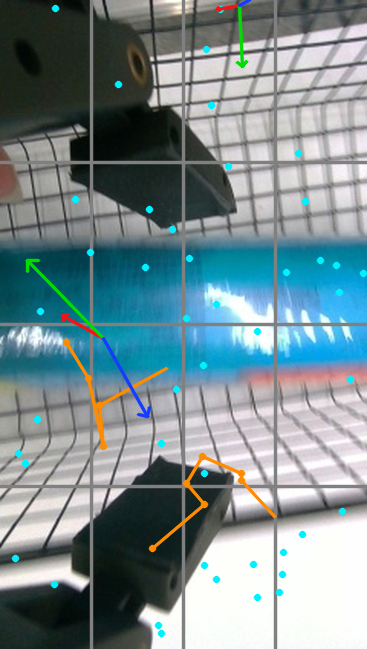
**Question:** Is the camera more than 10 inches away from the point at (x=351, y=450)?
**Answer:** No

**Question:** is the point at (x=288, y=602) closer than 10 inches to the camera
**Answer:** Yes

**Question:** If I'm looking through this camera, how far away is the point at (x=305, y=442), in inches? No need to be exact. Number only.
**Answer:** 8

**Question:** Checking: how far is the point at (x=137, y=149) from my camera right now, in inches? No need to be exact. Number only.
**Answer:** 3

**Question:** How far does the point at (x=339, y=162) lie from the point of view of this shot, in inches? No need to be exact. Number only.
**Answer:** 9

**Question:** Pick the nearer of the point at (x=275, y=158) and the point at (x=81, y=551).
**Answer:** point at (x=81, y=551)

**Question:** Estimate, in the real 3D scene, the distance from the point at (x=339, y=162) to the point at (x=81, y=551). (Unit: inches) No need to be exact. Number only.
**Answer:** 10

